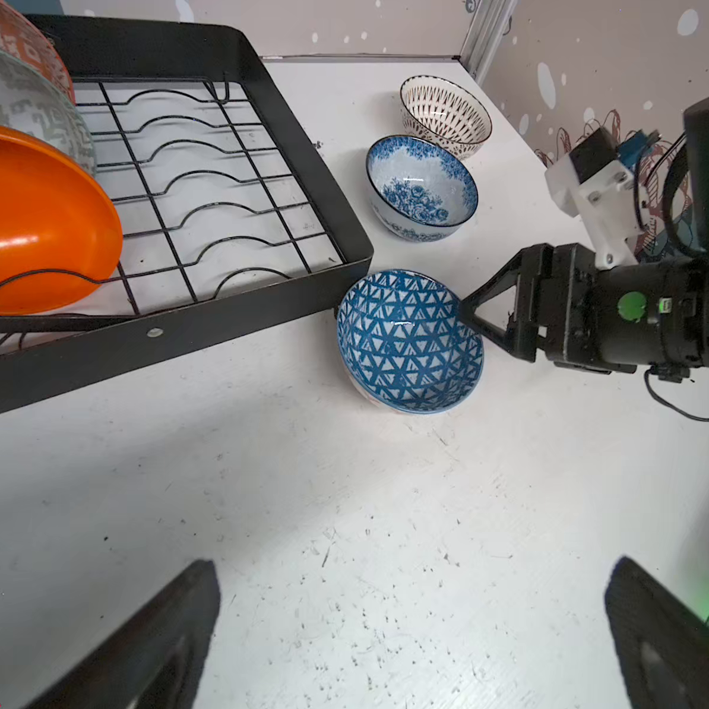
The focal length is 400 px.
the blue floral bowl near (426, 196) side relative to gripper (left/right): Right.
the dish rack near (247, 248) height off gripper centerline, wrist view: Up: 0.3in.
wrist cam up-down from the tool axis to the blue floral bowl near (426, 196): Up: 1.1in.
forward end effector travel left to the dish rack near (247, 248): 10.8in.
the dish rack near (247, 248) horizontal side vs hand: Left.
